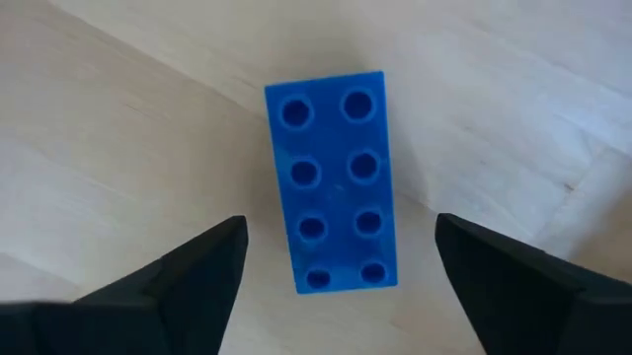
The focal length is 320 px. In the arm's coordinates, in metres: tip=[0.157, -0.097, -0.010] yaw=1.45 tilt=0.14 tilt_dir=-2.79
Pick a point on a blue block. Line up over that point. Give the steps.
Blue block: pixel (333, 182)
Where the gripper would land: (345, 228)
Error right in the picture ≈ -0.005 m
Error up in the picture ≈ 0.021 m
Picture right, in the arm's axes = (cos(yaw), sin(yaw)) = (cos(1.45), sin(1.45)) = (0.121, 0.993)
Picture up, in the arm's axes = (-sin(yaw), cos(yaw)) = (-0.993, 0.121)
Move = error right × picture right + error up × picture up = -0.005 × (0.121, 0.993) + 0.021 × (-0.993, 0.121) = (-0.021, -0.002) m
Goal = tip + move = (0.157, -0.097) + (-0.021, -0.002) = (0.136, -0.099) m
Distance to move = √((-0.021)² + (-0.002)²) = 0.021 m
Lined up already (within 0.02 m)? 0.021 ≥ 0.02, so no
